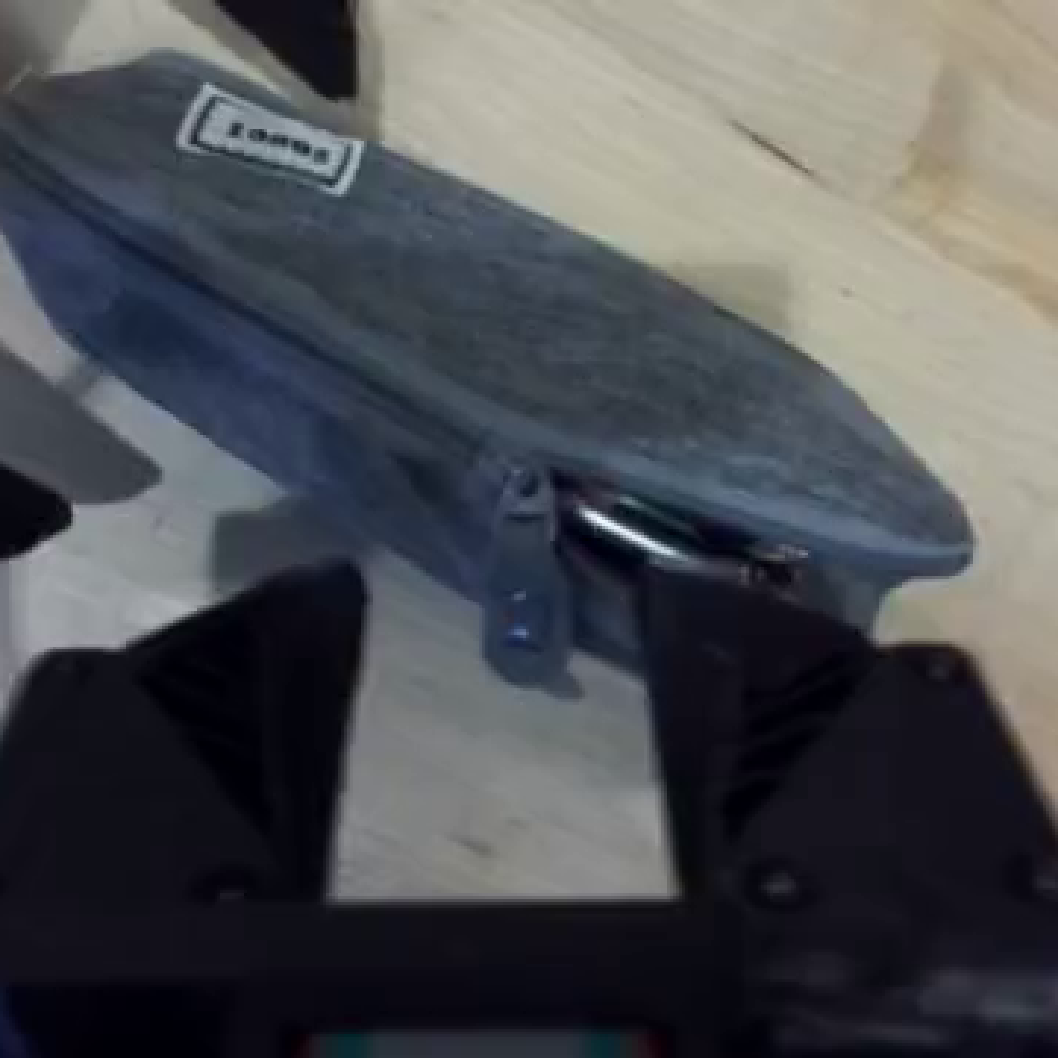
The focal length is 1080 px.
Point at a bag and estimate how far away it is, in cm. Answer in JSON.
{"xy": [542, 421], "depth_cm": 20.3}
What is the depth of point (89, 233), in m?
0.19
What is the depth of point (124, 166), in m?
0.20
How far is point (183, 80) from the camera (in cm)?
23.6
